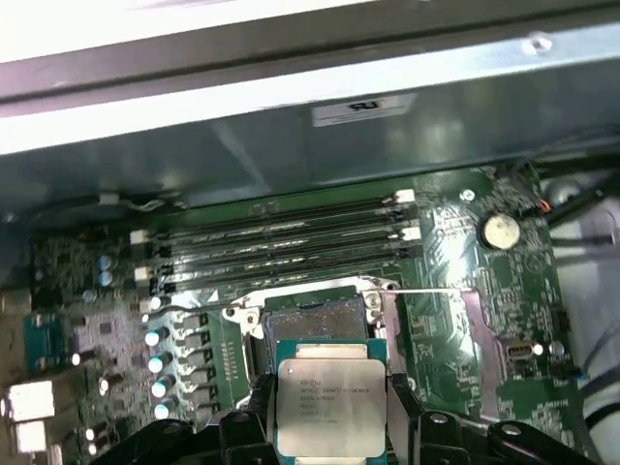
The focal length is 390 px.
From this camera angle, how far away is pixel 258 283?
223 mm

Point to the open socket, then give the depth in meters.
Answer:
[314, 314], 0.219 meters

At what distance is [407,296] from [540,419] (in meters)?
0.10

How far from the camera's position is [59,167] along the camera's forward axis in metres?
0.13

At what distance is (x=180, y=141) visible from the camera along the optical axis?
119 mm

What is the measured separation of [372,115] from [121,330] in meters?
0.19

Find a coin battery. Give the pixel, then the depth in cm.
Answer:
[500, 232], 21.6 cm

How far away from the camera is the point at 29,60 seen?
0.08 metres

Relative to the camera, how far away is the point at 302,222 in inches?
8.81

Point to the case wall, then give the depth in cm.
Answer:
(292,125), 11.9 cm

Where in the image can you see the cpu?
(327, 407)

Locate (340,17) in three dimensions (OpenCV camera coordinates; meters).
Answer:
(0.006, -0.044, 0.076)

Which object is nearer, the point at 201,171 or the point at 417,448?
the point at 417,448

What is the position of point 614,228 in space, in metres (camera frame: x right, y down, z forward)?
(0.190, -0.006, 0.236)

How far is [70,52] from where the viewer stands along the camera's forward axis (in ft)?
0.25

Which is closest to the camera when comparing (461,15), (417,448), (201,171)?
(461,15)

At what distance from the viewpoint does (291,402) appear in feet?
0.49

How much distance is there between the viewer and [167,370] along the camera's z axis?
22.2 cm

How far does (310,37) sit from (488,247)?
0.604 feet

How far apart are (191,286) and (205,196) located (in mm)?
54
